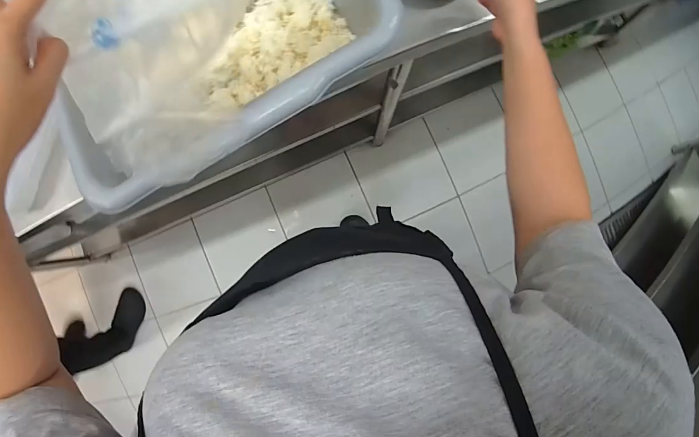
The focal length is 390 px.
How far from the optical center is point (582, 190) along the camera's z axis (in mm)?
305

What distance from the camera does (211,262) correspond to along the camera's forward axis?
133.7 cm

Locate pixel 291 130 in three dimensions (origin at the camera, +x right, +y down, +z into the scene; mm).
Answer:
(-123, -188, 810)

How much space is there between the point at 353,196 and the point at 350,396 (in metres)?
1.14

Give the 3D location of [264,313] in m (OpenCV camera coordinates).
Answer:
(-0.049, 0.057, 0.222)

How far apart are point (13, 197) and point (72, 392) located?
17.14 inches

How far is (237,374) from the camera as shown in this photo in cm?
19.0

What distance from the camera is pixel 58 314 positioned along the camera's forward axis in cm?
130.1

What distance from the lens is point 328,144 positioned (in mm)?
1234

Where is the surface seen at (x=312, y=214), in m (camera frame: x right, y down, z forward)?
(-0.125, -0.013, 1.295)

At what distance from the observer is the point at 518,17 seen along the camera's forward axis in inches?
12.54

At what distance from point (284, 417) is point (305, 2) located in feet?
1.45

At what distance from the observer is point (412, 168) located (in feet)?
4.28

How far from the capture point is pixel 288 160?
1.28m

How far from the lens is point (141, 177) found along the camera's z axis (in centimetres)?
31.0

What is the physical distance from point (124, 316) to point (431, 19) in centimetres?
148.3

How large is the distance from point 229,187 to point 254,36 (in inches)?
37.13
